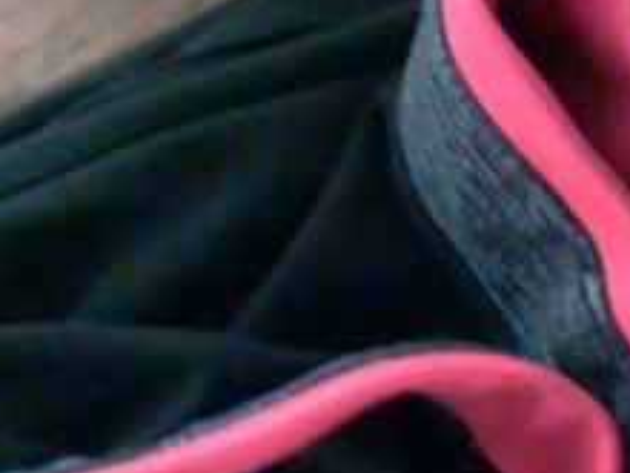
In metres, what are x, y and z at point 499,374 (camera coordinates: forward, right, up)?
(0.136, 0.027, -0.020)

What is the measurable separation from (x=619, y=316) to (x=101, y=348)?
10.4 centimetres

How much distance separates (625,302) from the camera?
0.114 metres

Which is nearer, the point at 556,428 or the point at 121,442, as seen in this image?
the point at 556,428

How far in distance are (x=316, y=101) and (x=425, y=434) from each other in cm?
6.7

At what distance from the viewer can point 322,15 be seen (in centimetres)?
18.5

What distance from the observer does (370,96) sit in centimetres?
18.3

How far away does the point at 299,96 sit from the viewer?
0.186 m

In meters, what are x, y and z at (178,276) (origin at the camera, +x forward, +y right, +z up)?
(0.184, -0.025, -0.008)

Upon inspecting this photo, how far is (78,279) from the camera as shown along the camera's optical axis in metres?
0.189

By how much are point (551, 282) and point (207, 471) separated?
65 millimetres

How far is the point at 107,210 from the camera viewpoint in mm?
190

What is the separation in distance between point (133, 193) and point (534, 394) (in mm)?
91

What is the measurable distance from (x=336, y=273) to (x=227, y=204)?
0.082 feet

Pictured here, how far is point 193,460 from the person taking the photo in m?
0.154

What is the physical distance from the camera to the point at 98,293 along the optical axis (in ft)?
0.614

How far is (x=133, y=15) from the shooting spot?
0.194 metres

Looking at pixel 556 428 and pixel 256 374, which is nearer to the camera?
pixel 556 428

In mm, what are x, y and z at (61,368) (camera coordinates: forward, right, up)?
(185, -46, -25)
